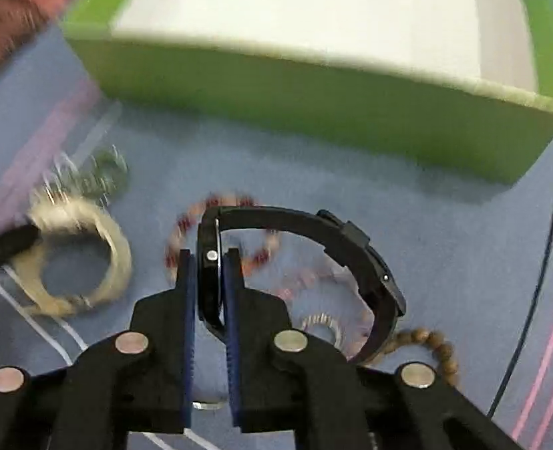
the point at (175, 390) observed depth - 69 millimeters.
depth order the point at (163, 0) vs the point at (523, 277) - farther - The point at (163, 0).
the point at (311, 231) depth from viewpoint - 135 millimeters.
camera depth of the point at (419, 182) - 218 millimeters.
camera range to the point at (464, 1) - 258 millimeters.
